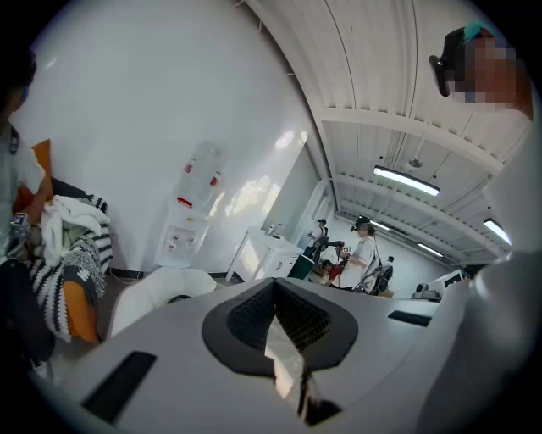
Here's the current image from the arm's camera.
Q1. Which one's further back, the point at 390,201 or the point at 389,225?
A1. point at 389,225

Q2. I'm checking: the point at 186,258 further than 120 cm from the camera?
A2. no

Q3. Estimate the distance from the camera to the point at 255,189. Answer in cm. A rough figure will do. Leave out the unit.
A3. 149

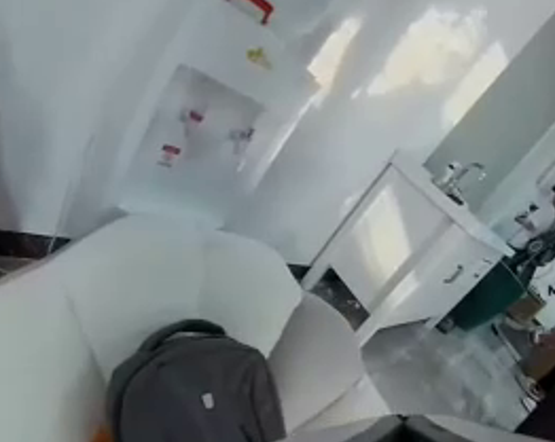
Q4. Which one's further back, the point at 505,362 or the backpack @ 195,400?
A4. point at 505,362

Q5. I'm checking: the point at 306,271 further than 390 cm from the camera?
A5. no

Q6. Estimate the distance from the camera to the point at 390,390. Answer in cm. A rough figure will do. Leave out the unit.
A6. 127

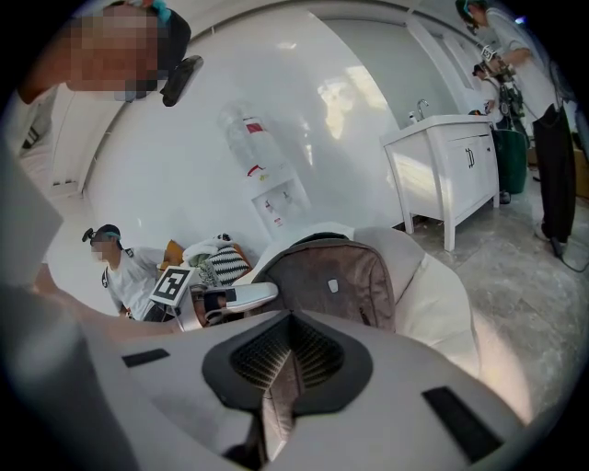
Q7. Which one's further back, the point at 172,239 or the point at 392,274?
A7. point at 172,239

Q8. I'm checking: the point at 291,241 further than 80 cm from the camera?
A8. no

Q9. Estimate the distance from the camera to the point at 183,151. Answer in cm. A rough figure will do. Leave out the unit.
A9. 85

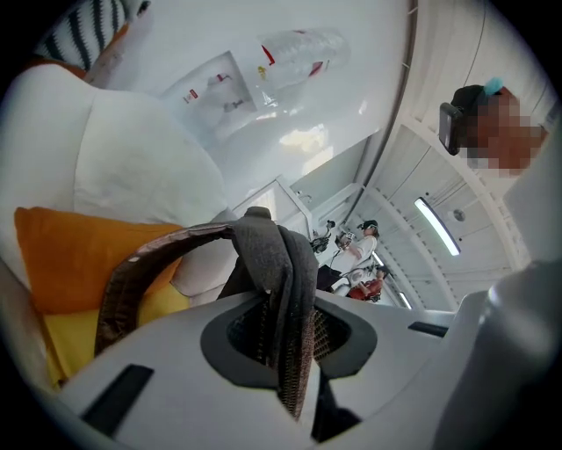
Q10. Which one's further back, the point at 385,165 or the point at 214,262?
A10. point at 385,165

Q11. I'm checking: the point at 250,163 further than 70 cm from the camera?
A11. yes

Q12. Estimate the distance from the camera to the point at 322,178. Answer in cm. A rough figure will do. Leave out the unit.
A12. 207

